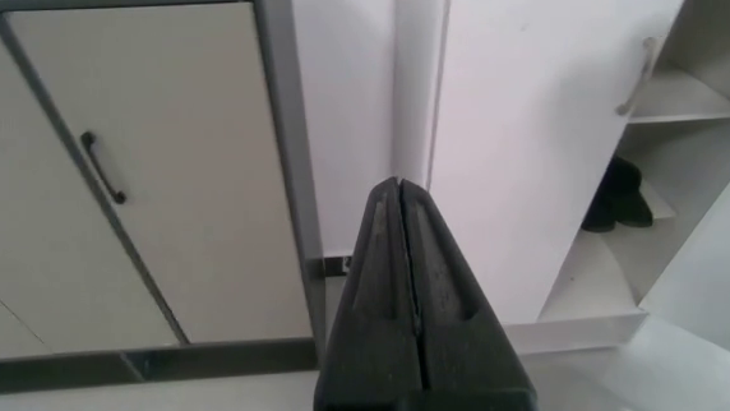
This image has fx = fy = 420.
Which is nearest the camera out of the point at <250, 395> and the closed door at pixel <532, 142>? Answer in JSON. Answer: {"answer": "closed door at pixel <532, 142>"}
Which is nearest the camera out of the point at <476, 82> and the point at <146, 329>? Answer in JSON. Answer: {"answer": "point at <476, 82>"}
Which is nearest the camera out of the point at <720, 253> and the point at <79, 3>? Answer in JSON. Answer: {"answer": "point at <79, 3>"}
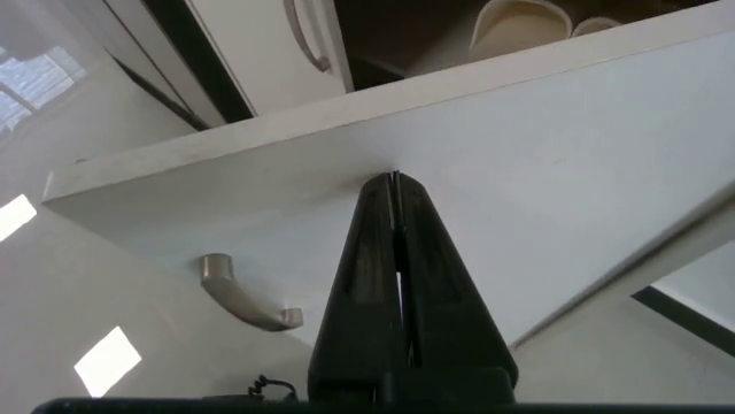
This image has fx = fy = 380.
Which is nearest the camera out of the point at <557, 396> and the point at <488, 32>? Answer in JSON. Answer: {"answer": "point at <488, 32>"}
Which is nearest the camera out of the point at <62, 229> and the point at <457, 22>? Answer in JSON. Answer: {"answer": "point at <457, 22>"}
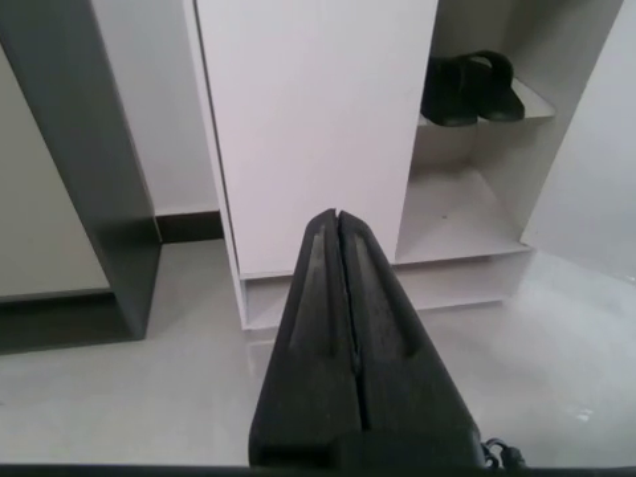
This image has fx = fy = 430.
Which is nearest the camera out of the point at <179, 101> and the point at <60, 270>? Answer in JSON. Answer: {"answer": "point at <60, 270>"}
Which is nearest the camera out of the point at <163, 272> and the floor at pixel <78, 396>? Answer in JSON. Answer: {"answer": "floor at pixel <78, 396>"}
